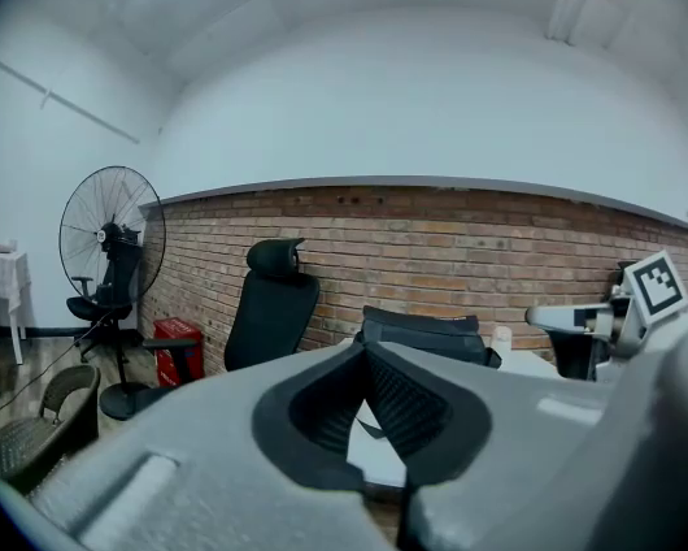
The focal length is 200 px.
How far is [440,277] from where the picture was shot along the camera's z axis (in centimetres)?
74.0

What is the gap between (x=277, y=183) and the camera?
0.885 meters

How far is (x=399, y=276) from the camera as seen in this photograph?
31.32 inches

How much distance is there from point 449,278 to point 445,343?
39.9cm

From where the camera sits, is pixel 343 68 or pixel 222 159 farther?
pixel 222 159

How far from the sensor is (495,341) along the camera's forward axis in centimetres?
53.4

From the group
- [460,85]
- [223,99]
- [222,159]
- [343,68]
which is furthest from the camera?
[223,99]

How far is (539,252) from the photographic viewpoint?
595 mm

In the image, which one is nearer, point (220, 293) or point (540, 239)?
point (540, 239)

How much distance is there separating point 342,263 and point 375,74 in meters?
0.995

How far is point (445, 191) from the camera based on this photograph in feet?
2.397

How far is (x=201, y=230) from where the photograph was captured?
122.8cm

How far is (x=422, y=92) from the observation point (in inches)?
24.26

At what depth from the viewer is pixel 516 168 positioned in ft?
1.664

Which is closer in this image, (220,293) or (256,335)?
(256,335)

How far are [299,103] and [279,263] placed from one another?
0.893 metres

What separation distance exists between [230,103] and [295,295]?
1.545m

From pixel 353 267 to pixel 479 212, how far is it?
0.601 m

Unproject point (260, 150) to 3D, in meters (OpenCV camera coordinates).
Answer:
(-0.469, -0.659, 0.898)

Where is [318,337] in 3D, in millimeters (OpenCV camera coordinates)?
(-119, 288, 909)

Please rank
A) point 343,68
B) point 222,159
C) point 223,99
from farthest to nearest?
point 223,99, point 222,159, point 343,68

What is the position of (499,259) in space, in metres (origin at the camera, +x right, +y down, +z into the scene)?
(0.633, -0.052, 0.659)

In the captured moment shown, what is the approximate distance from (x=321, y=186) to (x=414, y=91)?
2.138 feet
